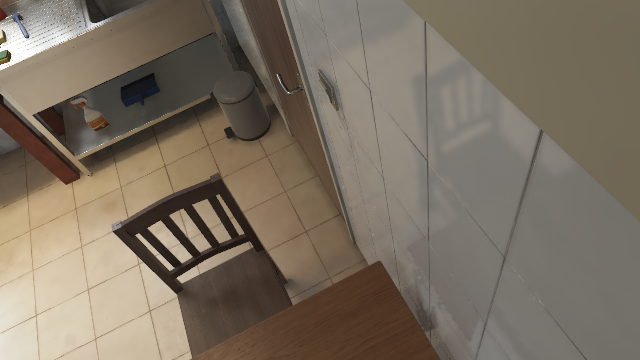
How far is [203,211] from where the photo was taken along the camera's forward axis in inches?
107.31

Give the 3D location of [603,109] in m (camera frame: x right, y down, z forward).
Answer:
(0.214, -0.053, 0.357)

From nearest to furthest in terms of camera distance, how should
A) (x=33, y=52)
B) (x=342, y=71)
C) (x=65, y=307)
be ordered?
(x=342, y=71), (x=33, y=52), (x=65, y=307)

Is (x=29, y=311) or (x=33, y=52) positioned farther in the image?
(x=29, y=311)

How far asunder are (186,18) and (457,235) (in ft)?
7.194

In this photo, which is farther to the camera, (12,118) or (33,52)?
(12,118)

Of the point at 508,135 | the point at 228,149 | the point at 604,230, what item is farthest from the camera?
the point at 228,149

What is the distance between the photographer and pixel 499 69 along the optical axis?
463mm

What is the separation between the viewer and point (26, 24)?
253.8 cm

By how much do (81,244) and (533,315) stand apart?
2702mm

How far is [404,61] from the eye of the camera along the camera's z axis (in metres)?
0.681

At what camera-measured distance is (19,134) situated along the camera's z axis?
2669 mm

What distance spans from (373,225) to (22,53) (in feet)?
6.593

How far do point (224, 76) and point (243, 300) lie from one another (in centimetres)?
143.9

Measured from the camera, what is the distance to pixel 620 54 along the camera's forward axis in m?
0.319

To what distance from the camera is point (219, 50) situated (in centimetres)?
321.4

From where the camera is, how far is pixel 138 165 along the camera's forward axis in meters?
3.033

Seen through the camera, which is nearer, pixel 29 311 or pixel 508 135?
pixel 508 135

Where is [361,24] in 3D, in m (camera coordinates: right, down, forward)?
(0.068, -0.256, 0.779)

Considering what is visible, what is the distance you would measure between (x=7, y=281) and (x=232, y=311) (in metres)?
1.693

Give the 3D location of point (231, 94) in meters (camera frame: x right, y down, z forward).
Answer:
(-0.501, -0.484, 2.675)

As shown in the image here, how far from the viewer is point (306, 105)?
180.5cm

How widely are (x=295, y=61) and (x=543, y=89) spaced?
1.230 m
